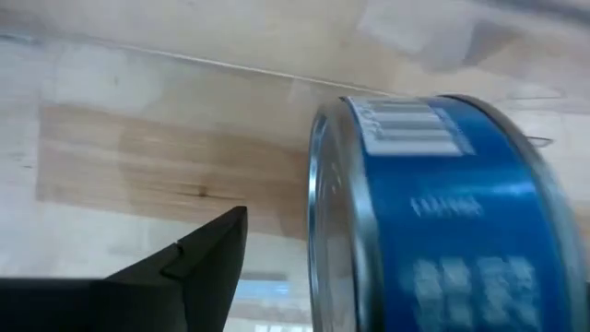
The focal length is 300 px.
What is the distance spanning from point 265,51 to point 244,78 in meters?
0.012

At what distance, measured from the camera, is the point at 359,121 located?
6.7 centimetres

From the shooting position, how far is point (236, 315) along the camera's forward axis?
0.138 m

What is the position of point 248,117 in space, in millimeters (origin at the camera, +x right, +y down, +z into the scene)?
(-18, -19, 115)

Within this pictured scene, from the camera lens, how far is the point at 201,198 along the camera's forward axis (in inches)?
4.75

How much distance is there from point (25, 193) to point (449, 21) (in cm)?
17.4

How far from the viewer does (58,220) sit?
115mm

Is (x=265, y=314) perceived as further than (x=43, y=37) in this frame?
Yes

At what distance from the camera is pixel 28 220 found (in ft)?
0.372

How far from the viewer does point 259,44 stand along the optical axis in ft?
0.357

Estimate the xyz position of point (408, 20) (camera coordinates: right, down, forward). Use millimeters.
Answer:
(44, -56, 114)

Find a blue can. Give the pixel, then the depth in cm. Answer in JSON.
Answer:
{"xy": [442, 221], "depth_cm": 5.1}

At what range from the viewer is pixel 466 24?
4.63 inches

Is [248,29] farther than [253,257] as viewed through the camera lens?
No

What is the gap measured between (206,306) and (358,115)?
0.189ft

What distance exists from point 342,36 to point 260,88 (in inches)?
1.44

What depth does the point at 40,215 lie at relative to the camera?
113mm
